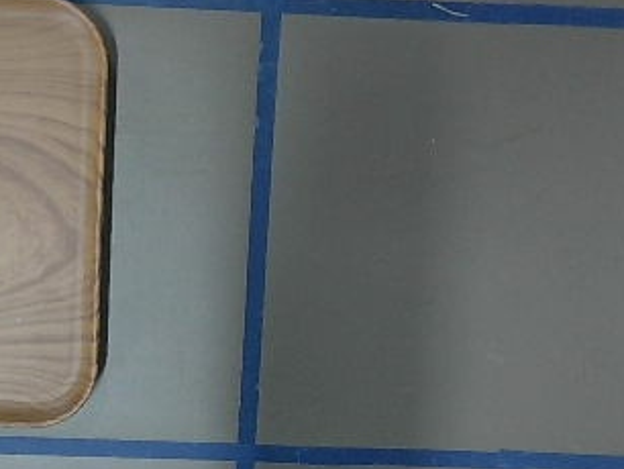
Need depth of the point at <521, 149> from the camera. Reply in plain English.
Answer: From where the picture was taken, the point at <521, 149> is about 50.9 centimetres away.
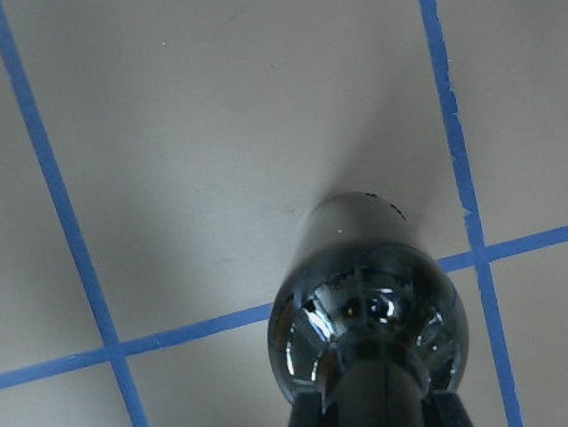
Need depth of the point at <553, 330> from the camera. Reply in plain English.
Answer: From where the picture was taken, the point at <553, 330> is about 36.1 centimetres away.
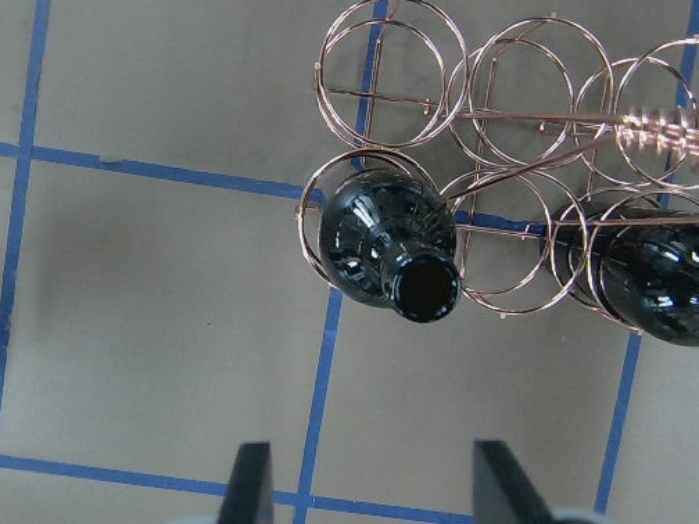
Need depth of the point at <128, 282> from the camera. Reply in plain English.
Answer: From where the picture was taken, the point at <128, 282> is about 48.3 centimetres away.
